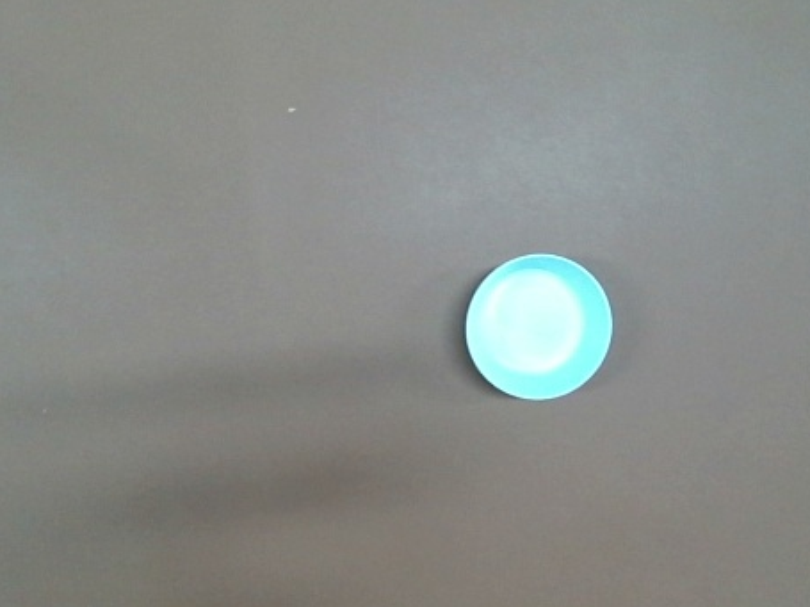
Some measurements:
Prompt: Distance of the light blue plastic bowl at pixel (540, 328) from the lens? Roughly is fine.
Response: It's about 60 cm away.

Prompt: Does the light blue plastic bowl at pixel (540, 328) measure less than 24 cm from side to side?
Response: yes

